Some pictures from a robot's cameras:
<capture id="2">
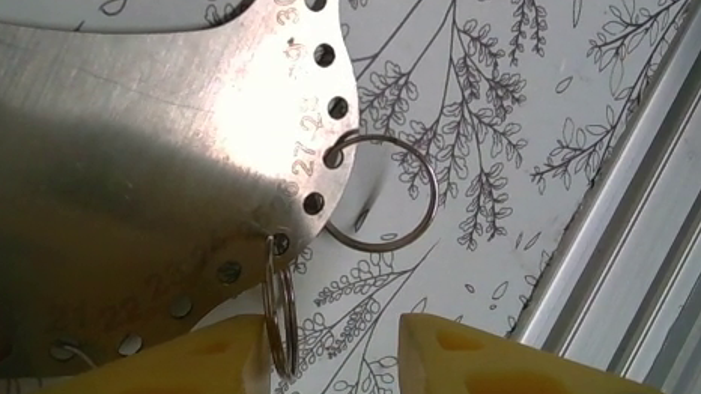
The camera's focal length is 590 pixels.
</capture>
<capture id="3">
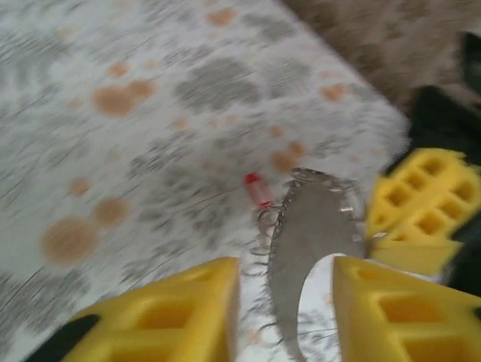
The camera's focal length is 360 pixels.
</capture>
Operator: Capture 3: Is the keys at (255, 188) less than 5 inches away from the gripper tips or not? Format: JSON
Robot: {"answer": false}
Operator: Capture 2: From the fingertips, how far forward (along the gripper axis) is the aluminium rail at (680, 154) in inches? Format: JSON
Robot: {"answer_in": 2.8}
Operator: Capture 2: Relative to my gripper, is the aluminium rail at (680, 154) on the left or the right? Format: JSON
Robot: {"answer": "right"}
